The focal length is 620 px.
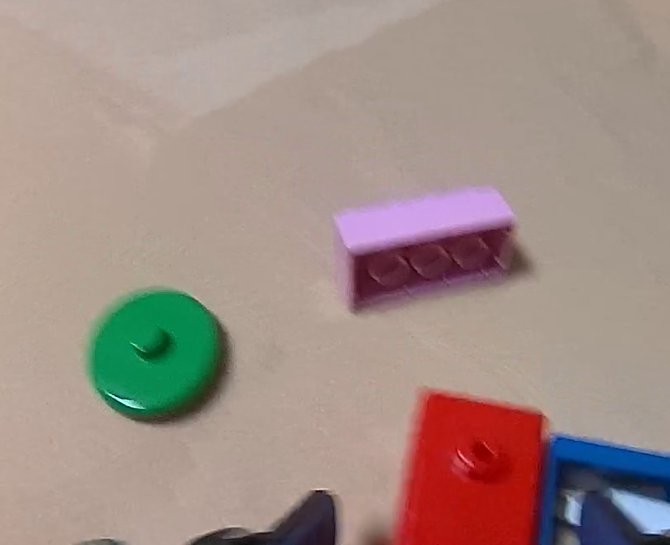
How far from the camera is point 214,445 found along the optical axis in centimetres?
19.8

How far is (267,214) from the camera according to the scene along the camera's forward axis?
0.852 ft

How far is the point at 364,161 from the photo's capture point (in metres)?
0.28

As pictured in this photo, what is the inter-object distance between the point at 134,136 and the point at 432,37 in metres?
0.19

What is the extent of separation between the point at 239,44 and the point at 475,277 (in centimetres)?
21.1

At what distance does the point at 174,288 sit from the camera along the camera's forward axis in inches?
9.28

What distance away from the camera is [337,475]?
192 mm

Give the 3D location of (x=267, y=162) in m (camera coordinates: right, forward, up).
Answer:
(-0.032, 0.280, 0.050)

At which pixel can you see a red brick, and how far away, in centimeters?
(468, 525), 15.0 centimeters

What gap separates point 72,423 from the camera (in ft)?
0.67

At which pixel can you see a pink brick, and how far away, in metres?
(426, 244), 0.222 metres

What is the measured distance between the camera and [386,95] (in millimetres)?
318

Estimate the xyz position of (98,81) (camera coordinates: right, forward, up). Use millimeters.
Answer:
(-139, 328, 110)

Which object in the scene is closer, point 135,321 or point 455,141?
point 135,321

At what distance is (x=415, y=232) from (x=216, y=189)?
9.9 cm

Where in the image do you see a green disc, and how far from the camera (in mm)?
(155, 352), 205 mm

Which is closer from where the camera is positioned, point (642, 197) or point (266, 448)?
point (266, 448)

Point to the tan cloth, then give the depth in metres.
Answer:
(457, 66), 0.342 metres

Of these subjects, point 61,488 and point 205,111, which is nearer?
point 61,488

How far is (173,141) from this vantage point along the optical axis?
289 mm

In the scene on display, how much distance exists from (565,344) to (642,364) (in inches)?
1.30
